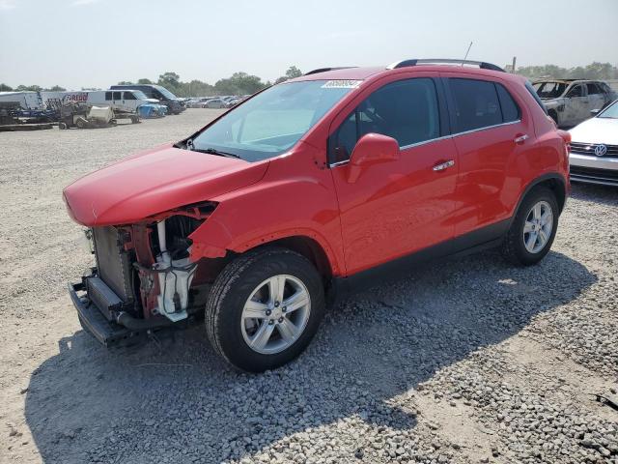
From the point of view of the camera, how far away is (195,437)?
2674 mm

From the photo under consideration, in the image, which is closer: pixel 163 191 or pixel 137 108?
pixel 163 191

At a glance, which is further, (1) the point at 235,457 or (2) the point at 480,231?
(2) the point at 480,231

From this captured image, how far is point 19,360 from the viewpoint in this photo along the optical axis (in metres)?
3.51

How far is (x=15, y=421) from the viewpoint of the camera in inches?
113

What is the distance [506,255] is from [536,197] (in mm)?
630

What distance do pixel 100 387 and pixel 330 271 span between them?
1724 millimetres

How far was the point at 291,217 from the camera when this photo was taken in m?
2.99

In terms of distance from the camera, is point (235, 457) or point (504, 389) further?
point (504, 389)

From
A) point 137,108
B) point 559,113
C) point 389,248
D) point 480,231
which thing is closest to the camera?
point 389,248

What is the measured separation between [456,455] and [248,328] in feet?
4.75

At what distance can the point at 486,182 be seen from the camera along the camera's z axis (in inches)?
161

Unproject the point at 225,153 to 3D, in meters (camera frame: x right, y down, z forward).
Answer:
(-0.61, -0.58, 3.48)

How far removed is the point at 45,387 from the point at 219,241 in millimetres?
1653

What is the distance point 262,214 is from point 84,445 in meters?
1.64

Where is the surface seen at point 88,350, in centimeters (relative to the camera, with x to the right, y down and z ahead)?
(-167, 89, 358)

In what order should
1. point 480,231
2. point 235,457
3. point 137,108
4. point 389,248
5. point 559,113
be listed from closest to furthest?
point 235,457
point 389,248
point 480,231
point 559,113
point 137,108

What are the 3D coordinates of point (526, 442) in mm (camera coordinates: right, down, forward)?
(1184, 1142, 2578)

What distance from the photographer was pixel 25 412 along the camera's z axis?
2.96 m

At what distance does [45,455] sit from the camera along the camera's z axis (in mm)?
2598

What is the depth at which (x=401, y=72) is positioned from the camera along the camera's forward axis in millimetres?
3684

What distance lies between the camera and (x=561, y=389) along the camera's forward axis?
118 inches

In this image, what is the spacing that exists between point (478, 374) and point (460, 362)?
16 cm
